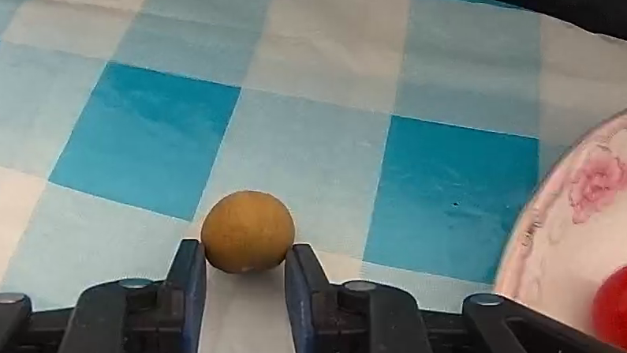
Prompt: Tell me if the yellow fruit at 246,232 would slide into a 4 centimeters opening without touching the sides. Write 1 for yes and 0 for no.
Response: 1

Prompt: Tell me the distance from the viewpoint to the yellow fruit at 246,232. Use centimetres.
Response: 14.6 centimeters.

